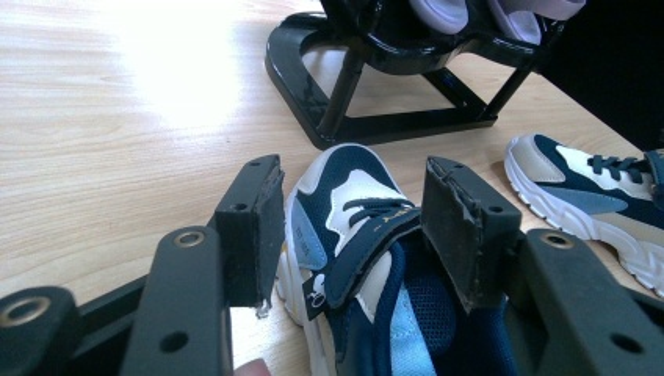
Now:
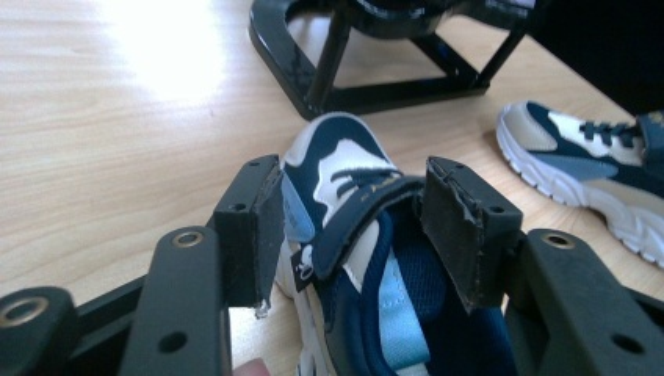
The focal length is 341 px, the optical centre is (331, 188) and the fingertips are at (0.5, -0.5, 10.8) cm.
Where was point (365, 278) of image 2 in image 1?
[378, 309]
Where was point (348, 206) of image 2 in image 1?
[360, 235]
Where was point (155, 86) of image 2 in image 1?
[172, 114]
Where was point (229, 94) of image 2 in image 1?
[244, 122]
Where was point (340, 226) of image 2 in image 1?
[353, 255]
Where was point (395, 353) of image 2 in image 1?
out of view
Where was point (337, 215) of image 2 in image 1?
[349, 244]
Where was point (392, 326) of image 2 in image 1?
[402, 357]
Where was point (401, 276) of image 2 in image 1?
[412, 307]
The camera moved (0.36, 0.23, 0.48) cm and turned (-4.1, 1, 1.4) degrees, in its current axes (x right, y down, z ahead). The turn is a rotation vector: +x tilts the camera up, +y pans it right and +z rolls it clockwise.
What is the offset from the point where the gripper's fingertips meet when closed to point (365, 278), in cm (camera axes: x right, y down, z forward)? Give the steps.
Match in image 1: (378, 309)
Lens distortion: small
Corrected for the turn = (378, 309) rotated by (4.1, -1, -1.4) degrees = (374, 281)
Disparity in x = 374 − 365 = 9 px, too small to triangulate
Depth ≈ 12.6 cm
Right of the camera = (x − centre x) × depth ÷ focal length = (365 − 331) × 12.6 ÷ 341 = 1.3 cm
Down from the camera = (y − centre y) × depth ÷ focal length = (278 − 188) × 12.6 ÷ 341 = 3.3 cm
Offset = (right, down, depth) − fingertips = (1.3, 3.3, 12.6) − (0.5, -0.5, 10.8) = (0.8, 3.8, 1.8) cm
Between the fingers? no
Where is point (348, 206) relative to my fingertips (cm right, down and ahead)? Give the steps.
Match in image 1: (360, 235)
Lens distortion: small
Corrected for the turn = (360, 235) rotated by (4.1, -1, -1.4) degrees = (355, 210)
Disparity in x = 355 − 348 = 7 px, too small to triangulate
Depth ≈ 14.7 cm
Right of the camera = (x − centre x) × depth ÷ focal length = (348 − 331) × 14.7 ÷ 341 = 0.7 cm
Down from the camera = (y − centre y) × depth ÷ focal length = (206 − 188) × 14.7 ÷ 341 = 0.8 cm
Offset = (right, down, depth) − fingertips = (0.7, 0.8, 14.7) − (0.5, -0.5, 10.8) = (0.2, 1.3, 3.9) cm
Between the fingers? no
